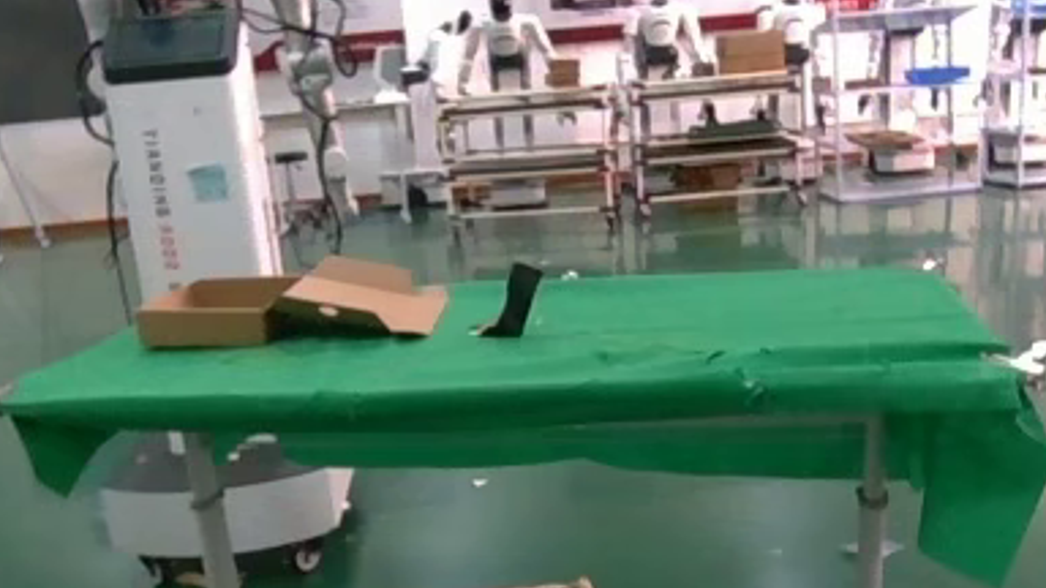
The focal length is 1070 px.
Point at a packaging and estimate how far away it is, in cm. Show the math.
Pixel: (747, 53)
Edge pixels: (717, 54), (782, 50)
Size in pixels = √((782 − 717)² + (54 − 50)²) = 65 px
Real size ≈ 39.6 cm
Depth = focal length × real size / size in pixels = 1070 × 39.6 / 65 = 651.9 cm
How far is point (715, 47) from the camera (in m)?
6.444
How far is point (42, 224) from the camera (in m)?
6.332
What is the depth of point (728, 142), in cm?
649.9
